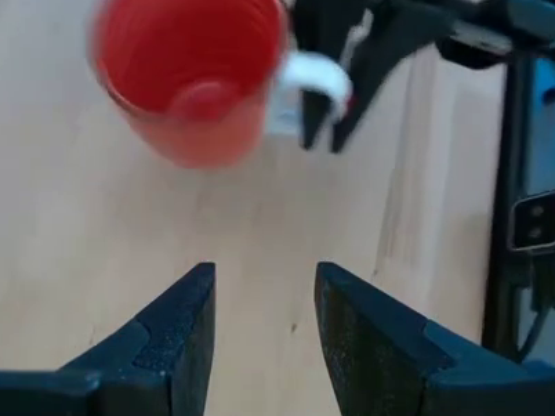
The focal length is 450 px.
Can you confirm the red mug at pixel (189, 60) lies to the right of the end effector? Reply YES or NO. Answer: NO
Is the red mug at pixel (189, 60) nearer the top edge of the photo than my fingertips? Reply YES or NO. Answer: YES
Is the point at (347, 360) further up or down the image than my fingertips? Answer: down
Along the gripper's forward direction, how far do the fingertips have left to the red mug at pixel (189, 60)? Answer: 0.144 meters
